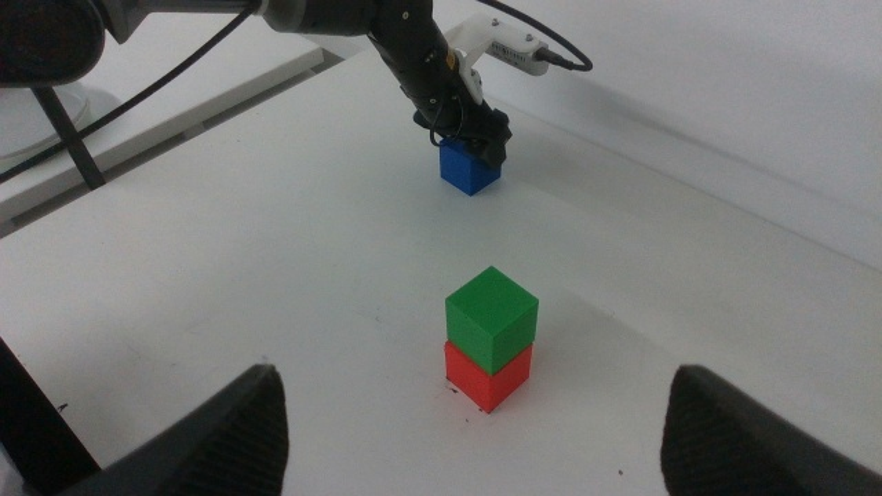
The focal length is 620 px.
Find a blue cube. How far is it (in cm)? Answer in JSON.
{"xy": [466, 171], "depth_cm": 66.6}
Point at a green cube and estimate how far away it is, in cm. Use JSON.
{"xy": [491, 305], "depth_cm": 45.4}
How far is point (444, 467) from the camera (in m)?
0.478
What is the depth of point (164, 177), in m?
0.720
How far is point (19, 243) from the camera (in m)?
0.652
